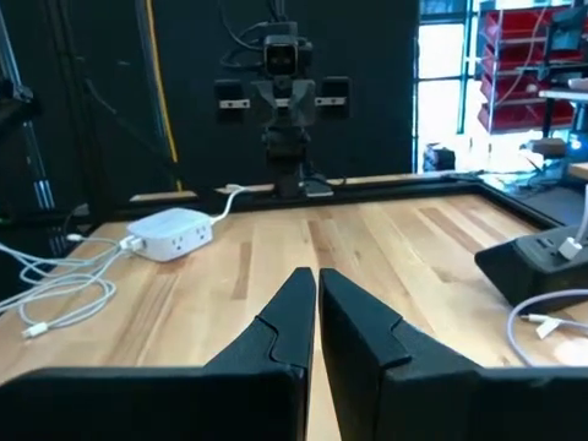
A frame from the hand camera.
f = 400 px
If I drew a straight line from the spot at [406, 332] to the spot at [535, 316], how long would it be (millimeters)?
~383 millimeters
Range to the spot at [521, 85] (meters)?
~3.604 meters
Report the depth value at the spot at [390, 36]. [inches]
~59.6 inches
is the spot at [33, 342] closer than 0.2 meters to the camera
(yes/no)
no
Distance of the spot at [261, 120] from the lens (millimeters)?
~526 millimeters
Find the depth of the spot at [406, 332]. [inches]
~2.8 inches
